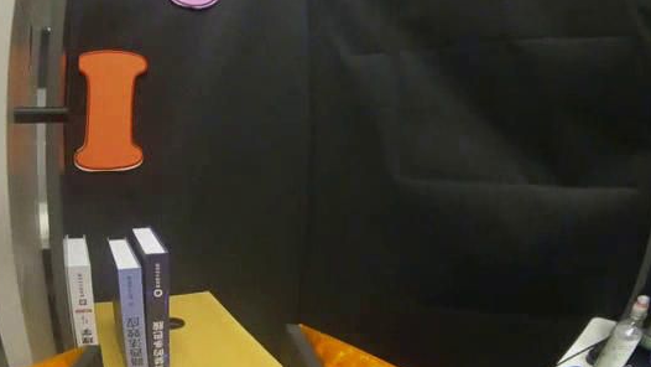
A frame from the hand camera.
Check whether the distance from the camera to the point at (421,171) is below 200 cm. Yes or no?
yes
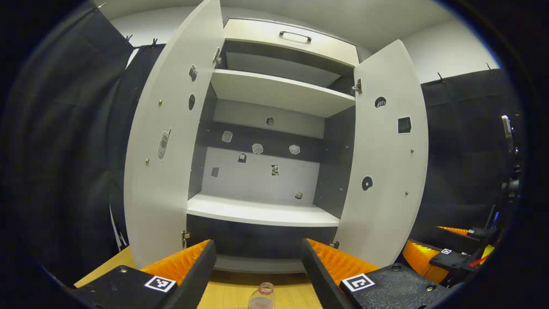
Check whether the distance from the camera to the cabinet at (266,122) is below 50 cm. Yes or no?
no
